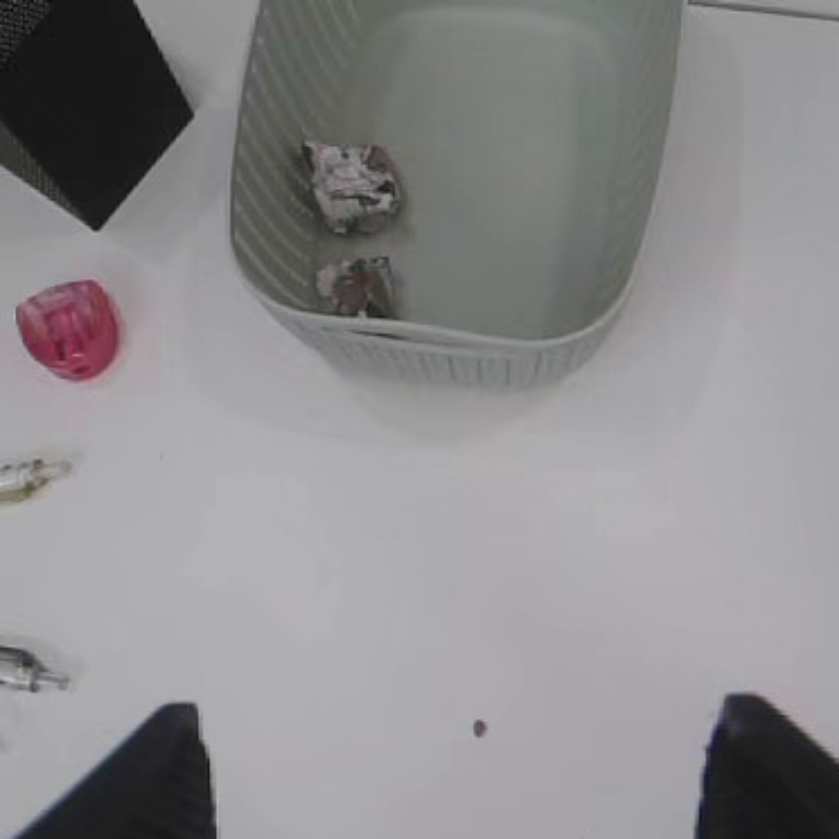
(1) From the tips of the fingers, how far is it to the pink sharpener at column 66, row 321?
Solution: 0.403 meters from the fingertips.
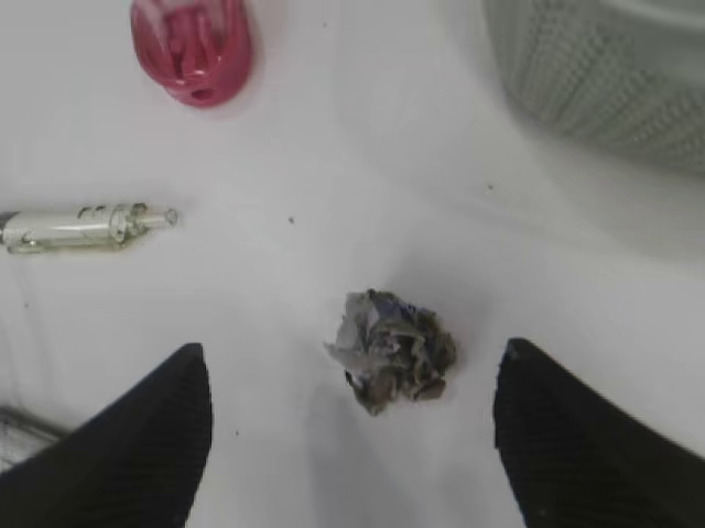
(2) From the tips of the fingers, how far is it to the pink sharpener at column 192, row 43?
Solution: 0.119 meters from the fingertips.
